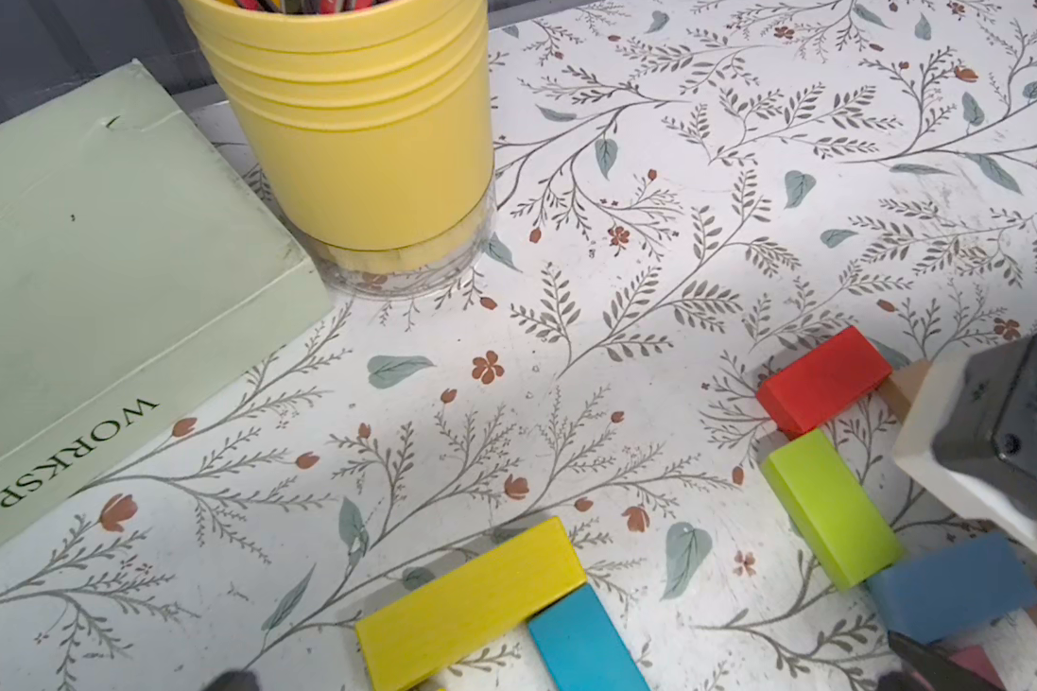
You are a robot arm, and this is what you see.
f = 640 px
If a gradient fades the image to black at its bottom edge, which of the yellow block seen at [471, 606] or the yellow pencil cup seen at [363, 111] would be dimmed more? the yellow block
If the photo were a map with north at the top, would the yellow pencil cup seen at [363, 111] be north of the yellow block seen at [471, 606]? yes
